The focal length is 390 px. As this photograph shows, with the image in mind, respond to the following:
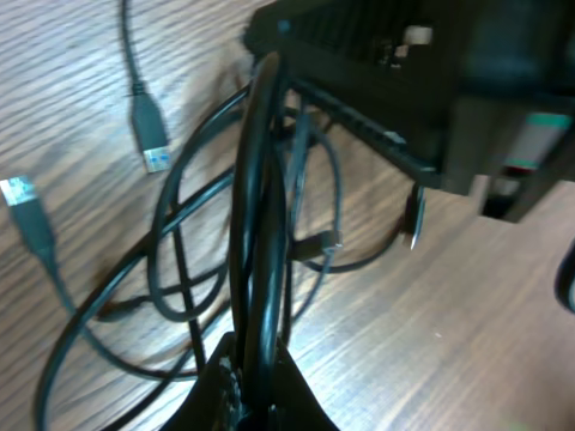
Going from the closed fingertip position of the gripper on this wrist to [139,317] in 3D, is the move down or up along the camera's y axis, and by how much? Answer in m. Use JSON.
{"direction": "down", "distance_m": 0.025}

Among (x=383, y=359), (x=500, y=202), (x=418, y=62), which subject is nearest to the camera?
(x=418, y=62)

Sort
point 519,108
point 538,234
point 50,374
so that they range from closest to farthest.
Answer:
point 519,108 → point 50,374 → point 538,234

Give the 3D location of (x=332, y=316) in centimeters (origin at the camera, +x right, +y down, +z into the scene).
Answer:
(3.0, 7.0, 27.2)

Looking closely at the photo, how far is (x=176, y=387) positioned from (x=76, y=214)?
0.385ft

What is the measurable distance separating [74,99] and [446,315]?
301 mm

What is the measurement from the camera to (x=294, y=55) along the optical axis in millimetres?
130

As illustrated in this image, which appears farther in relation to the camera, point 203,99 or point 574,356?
point 574,356

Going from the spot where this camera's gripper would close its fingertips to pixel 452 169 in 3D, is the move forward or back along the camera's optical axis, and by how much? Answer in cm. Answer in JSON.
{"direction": "forward", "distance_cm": 1.7}

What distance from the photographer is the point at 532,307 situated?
362 mm

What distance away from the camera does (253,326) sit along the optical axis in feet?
0.239

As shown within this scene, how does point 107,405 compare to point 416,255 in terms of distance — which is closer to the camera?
point 107,405

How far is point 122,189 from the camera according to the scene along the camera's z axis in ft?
0.676

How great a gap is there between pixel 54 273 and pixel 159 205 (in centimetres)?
6.5

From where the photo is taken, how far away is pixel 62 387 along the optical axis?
0.661 ft

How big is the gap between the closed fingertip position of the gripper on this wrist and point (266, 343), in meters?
0.025

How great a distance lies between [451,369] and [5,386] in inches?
12.32

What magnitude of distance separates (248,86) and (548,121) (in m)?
0.181

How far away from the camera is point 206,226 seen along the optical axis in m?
0.228

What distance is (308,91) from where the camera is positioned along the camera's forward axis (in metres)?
0.131

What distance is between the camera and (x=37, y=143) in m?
0.187

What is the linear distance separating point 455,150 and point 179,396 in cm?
21.1

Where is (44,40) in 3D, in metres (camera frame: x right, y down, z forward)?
(-0.121, -0.088, 0.184)

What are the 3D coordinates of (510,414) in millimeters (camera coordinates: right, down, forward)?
(201, 180, 364)

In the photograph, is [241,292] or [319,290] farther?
[319,290]

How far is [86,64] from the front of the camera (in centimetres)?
19.3

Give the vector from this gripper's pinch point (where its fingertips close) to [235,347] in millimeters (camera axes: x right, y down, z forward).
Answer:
(-3, -7, -16)
